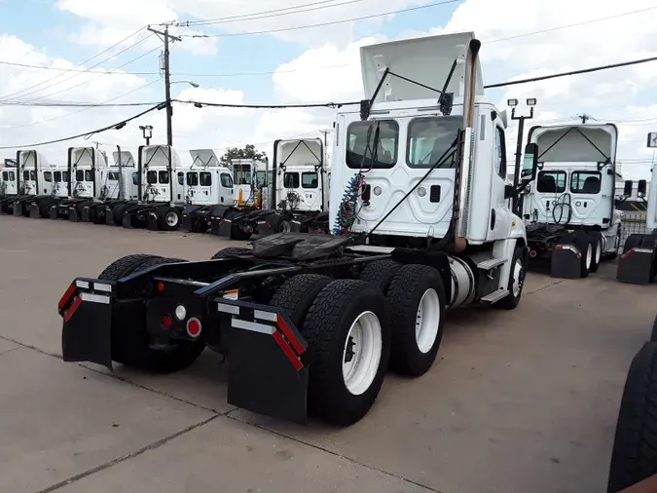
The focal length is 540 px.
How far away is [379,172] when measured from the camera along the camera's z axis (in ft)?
21.1

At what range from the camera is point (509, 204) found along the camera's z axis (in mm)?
7441

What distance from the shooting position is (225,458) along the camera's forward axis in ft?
10.8

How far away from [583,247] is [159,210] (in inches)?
621

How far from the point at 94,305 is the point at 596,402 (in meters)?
4.09

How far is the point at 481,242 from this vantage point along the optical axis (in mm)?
6156

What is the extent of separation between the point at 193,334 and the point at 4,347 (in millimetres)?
2731

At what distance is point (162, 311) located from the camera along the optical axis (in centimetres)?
412

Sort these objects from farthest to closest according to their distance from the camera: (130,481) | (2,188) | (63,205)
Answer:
(2,188), (63,205), (130,481)

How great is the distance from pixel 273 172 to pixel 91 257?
24.6 ft

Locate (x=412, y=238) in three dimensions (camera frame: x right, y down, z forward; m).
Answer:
(1.02, -0.10, 6.53)

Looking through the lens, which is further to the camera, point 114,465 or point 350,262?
point 350,262

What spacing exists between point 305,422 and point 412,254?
2.62 m

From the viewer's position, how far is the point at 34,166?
97.3ft

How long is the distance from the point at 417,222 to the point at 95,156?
917 inches

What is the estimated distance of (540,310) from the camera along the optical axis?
7.89 metres

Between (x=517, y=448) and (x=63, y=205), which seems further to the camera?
(x=63, y=205)

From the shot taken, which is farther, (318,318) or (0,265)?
(0,265)

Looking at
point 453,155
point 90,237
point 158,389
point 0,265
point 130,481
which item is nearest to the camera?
point 130,481

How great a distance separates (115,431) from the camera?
3.63m

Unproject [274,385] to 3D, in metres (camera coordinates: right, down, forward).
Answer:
(-0.34, 0.88, 3.40)

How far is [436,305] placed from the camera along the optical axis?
5.18 meters

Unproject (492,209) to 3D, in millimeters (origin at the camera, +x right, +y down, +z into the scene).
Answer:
(1910, -424, 6227)
